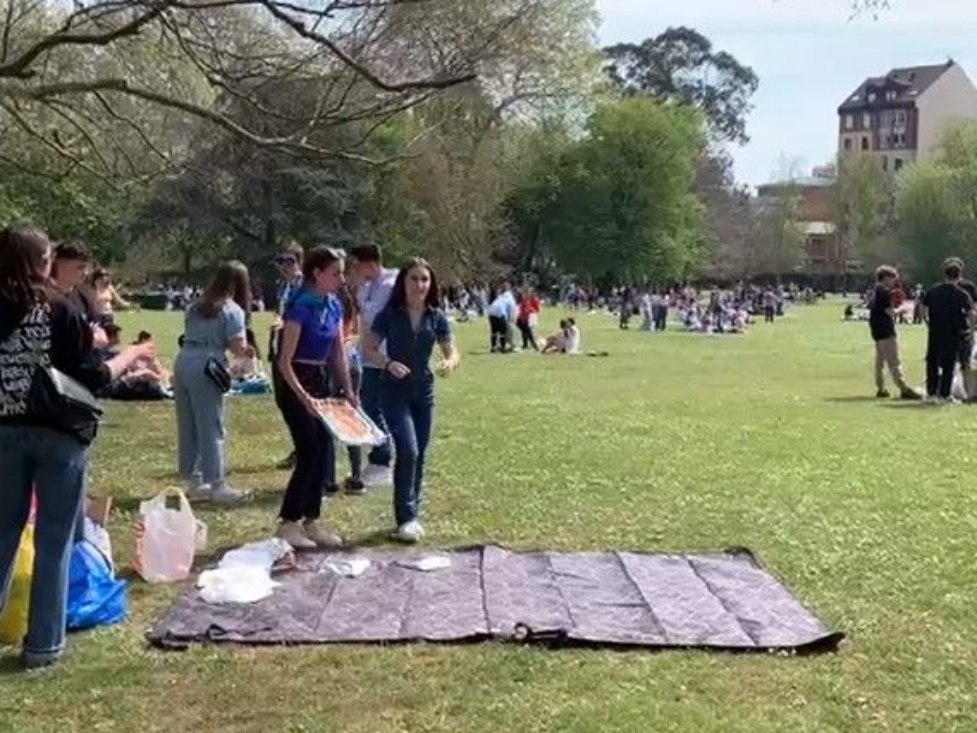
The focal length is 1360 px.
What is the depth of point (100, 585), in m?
5.676
